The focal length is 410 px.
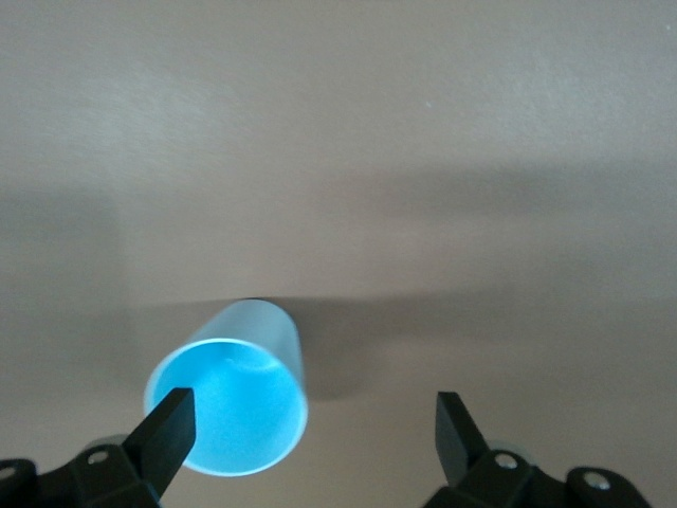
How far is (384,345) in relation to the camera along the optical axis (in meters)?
0.28

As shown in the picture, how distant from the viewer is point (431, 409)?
296mm

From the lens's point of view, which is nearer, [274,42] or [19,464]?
[19,464]

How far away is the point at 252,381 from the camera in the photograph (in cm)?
26.5

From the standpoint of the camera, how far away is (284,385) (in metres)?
0.25

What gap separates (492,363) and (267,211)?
187 mm

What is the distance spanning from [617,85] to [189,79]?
25.3 centimetres

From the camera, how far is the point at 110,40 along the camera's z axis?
0.23m

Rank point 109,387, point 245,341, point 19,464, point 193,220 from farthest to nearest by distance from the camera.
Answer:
point 109,387
point 193,220
point 245,341
point 19,464

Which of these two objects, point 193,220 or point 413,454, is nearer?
point 193,220

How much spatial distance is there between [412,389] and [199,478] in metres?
0.17

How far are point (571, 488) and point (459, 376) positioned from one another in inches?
7.76

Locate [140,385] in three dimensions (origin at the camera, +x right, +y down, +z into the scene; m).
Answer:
(-0.142, 0.089, 0.286)

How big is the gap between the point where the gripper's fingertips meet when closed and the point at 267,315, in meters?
0.09

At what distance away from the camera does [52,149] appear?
0.801ft

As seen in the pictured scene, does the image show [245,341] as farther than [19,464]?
Yes

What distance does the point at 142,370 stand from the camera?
283 mm

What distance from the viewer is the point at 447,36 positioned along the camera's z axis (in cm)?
23.4

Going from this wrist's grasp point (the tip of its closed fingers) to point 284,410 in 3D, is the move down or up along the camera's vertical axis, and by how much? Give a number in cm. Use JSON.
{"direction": "down", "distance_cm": 2.3}

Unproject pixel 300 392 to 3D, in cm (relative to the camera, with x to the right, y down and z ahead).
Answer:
(-2.0, 6.4, 19.6)

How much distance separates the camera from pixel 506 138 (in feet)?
0.82

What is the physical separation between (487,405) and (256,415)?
0.17m

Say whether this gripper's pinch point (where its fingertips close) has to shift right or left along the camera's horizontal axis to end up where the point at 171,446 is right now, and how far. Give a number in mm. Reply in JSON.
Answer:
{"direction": "left", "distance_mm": 45}

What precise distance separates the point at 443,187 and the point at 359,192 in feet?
0.17

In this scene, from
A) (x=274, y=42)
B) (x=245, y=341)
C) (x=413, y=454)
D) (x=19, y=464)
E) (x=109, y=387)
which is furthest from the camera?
(x=413, y=454)

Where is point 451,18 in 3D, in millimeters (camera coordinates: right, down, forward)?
(62, -137, 232)

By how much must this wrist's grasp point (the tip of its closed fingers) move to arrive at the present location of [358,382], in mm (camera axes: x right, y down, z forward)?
(22, 25, 125)
